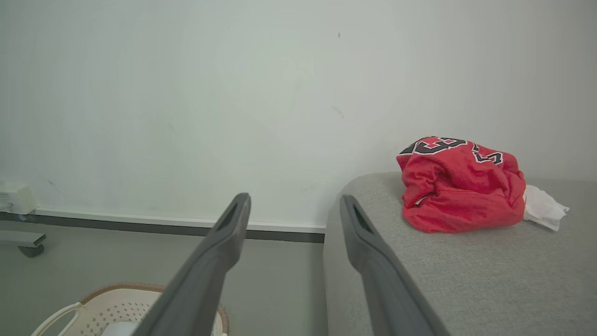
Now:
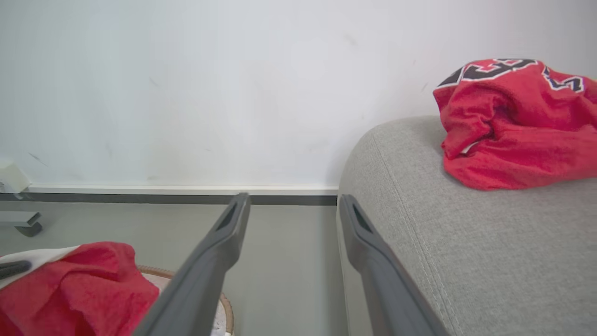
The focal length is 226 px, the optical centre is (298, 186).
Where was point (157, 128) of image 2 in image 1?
[170, 165]
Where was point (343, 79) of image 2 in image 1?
[332, 138]
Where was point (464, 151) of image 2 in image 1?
[417, 203]
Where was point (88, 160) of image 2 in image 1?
[99, 188]
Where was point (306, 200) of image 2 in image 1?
[296, 237]
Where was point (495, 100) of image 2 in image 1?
[435, 168]
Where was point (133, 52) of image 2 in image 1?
[161, 103]
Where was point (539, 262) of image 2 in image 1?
[459, 284]
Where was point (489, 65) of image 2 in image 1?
[434, 143]
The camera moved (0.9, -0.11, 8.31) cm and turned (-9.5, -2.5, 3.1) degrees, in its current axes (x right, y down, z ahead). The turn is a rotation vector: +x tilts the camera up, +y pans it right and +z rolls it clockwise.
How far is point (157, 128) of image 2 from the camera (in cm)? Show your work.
Same point in image 1: (170, 165)
Lens distortion: small
Without the rotation = (170, 165) rotated by (9.5, 2.5, -3.1) degrees = (178, 134)
Shift in x = 178 - 157 = 21 px
Pixels from centre = 178 - 298 = -120 px
Depth = (focal length * move right - pixels from centre * move ahead) / shift = (226 * 0.9 - (-120) * 8.31) / 21 = (203.4 - (-997.2)) / 21 = 1200.6 / 21 = 57.2 cm
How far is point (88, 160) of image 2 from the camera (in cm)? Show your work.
Same point in image 1: (99, 188)
Lens distortion: too large to triangulate
Depth ≈ 63.4 cm
